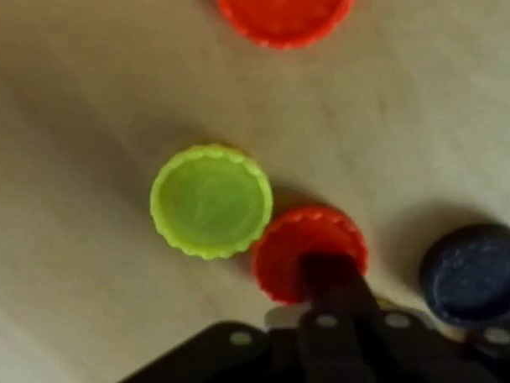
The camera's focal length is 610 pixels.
- Depth of the yellow disc at pixel (210,202) from the viewer? (Unit: meters) Tell me briefly.
- 0.159 m or so.
- To grasp the yellow disc at pixel (210,202), what opening width is needed? (Unit: meters) Tell me briefly.
- 0.031 m or so.
- What is the depth value of the red disc at pixel (278,257)? (Unit: meters) Tell me briefly.
- 0.166 m, roughly.
- Measure how far the red disc at pixel (278,257) and the yellow disc at pixel (210,202) are from each other. (Unit: meters) Tell me briefly.
- My estimate is 0.024 m.
